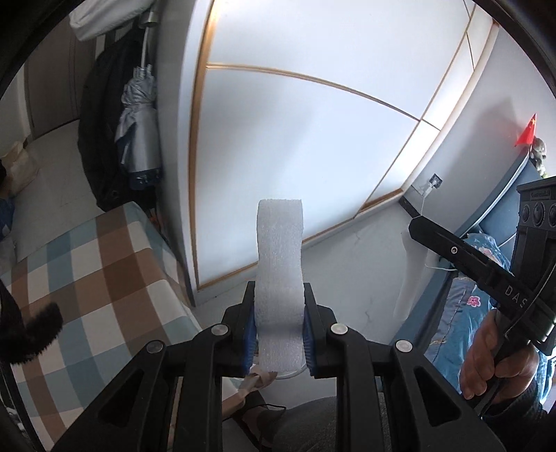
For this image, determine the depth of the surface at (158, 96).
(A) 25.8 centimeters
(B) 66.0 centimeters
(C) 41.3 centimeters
A
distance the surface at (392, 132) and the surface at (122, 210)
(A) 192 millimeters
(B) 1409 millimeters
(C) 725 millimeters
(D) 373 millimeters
C
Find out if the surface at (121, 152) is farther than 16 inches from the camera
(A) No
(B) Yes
A
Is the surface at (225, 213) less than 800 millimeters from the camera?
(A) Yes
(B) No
A
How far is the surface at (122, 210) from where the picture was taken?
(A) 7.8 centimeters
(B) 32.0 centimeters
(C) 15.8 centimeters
B
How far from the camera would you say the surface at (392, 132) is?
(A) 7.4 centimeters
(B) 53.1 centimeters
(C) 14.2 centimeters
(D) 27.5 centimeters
B
